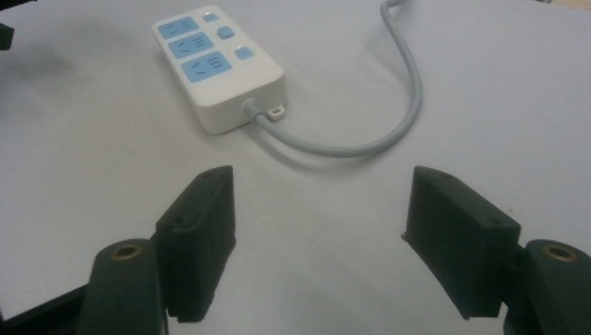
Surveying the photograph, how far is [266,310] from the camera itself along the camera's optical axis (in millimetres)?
162

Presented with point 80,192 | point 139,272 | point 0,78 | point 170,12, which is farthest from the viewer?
point 170,12

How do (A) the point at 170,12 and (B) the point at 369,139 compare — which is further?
(A) the point at 170,12

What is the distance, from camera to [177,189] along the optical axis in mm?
216

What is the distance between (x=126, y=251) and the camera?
6.6 centimetres

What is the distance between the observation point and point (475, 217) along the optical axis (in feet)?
0.234

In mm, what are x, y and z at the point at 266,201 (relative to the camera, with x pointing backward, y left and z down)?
(-204, 19, 21)

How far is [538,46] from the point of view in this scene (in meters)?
0.287

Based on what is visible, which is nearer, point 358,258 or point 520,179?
point 358,258

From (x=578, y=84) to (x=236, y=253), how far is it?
0.944ft

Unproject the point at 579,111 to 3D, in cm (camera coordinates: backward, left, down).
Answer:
(-23.2, -20.7, -4.1)

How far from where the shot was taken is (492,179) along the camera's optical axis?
20.1 cm

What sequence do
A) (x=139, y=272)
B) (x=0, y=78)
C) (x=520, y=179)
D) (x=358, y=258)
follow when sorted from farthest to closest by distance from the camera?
(x=0, y=78) > (x=520, y=179) > (x=358, y=258) > (x=139, y=272)

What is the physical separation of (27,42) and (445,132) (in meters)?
0.464

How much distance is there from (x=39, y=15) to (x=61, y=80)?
7.38 inches

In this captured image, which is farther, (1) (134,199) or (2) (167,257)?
(1) (134,199)

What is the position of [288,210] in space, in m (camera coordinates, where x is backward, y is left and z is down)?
(-0.198, 0.005, 0.026)

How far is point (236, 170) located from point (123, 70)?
19.1 cm

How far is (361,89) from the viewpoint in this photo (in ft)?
0.878

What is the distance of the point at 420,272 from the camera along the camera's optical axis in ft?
0.550

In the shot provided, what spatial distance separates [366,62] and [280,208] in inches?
6.67

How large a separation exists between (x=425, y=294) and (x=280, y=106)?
0.161 metres

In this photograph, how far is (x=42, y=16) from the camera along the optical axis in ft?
1.366
